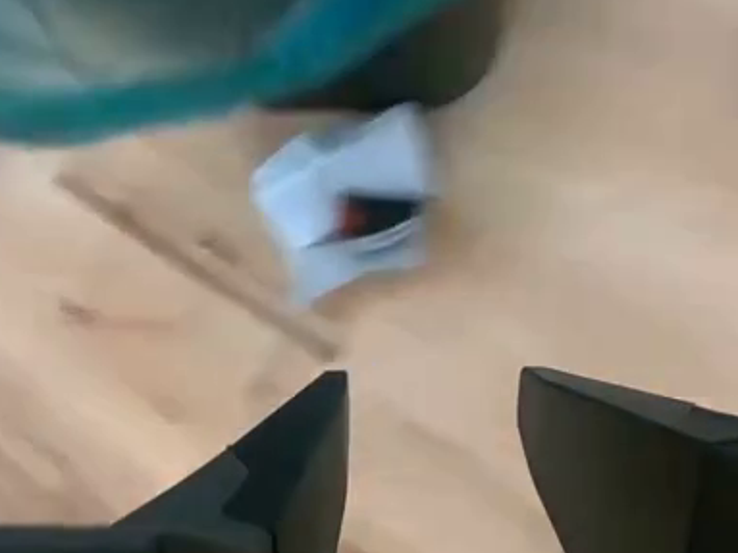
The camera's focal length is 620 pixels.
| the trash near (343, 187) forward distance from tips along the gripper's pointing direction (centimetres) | 17.9 |
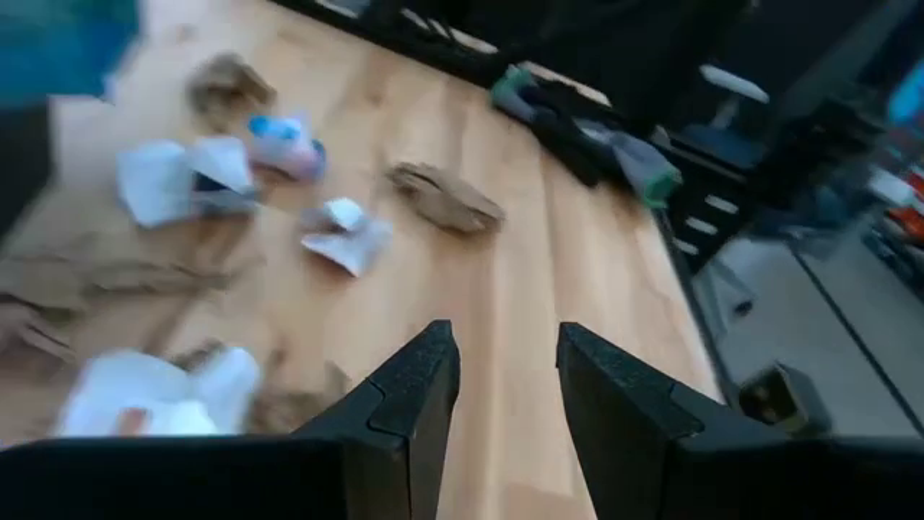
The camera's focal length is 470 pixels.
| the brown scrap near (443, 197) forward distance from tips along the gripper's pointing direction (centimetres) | 26.4 |
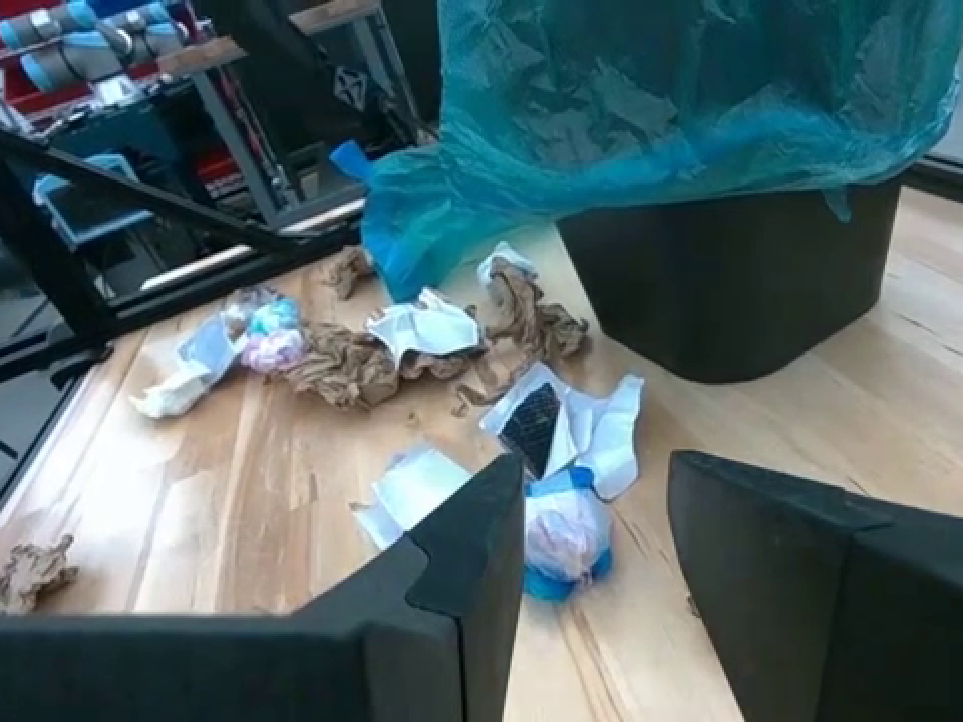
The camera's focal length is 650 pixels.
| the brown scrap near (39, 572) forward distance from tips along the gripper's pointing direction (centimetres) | 23.1 |
